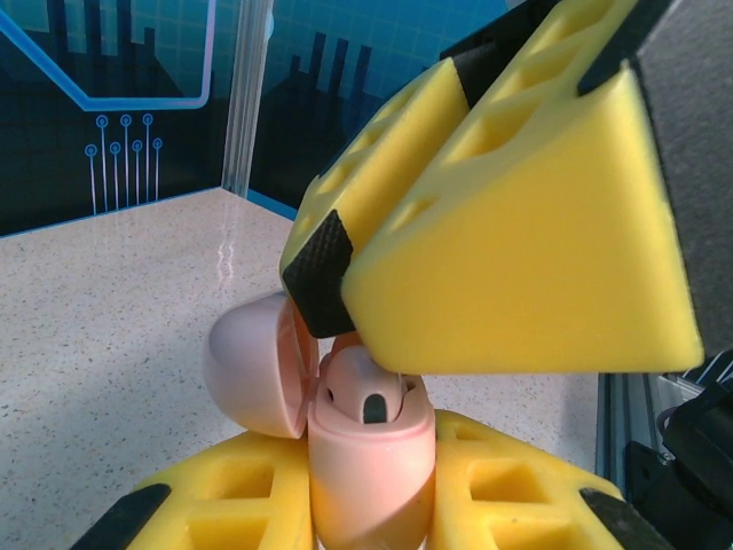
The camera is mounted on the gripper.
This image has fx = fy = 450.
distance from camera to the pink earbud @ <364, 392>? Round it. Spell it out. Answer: Six centimetres.
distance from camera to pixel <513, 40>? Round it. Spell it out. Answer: Ten centimetres.
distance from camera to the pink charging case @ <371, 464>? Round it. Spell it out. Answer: Six centimetres.
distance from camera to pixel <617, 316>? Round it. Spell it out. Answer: Five centimetres.
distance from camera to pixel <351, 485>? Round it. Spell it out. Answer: Six centimetres.
